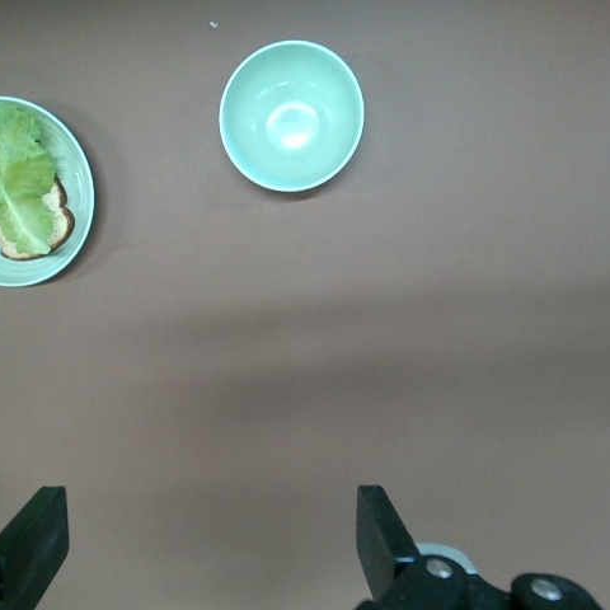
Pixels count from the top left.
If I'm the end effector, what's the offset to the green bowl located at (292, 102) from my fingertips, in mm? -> Head 58 mm to the right, 241 mm up and 349 mm forward.
